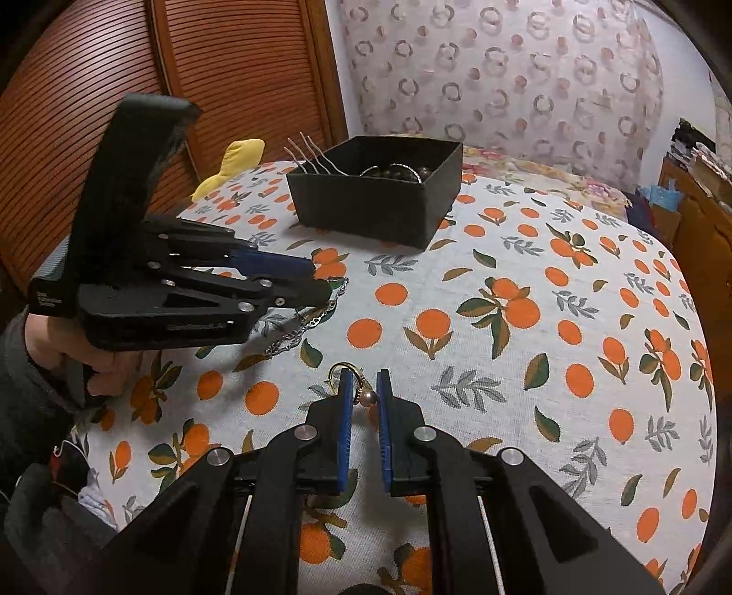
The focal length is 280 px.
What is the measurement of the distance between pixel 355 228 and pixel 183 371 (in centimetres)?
17.6

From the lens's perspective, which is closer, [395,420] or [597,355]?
[395,420]

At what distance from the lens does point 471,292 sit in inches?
7.01

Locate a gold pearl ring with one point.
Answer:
[361, 393]

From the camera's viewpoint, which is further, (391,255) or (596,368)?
(391,255)

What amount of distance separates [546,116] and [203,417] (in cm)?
215.4

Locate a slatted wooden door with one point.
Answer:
(182,82)

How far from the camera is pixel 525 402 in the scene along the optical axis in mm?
123

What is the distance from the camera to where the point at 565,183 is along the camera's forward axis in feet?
2.894

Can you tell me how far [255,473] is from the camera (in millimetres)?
65

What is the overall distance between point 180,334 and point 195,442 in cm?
7.8

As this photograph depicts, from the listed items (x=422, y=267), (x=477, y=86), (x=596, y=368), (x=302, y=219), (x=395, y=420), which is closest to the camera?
(x=395, y=420)

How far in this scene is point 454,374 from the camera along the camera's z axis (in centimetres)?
14.1

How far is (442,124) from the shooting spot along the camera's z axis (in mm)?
1680

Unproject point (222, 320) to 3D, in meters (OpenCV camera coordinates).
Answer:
(-0.058, 0.005, 0.105)

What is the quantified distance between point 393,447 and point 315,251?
0.613 feet

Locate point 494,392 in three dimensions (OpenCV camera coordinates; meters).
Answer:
(0.067, 0.043, 0.130)

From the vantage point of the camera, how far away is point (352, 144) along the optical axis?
0.285m

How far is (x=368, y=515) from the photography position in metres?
0.099

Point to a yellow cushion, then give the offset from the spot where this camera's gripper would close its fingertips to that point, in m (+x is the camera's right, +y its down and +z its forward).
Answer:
[233, 160], offset (-0.311, -0.389, 0.420)
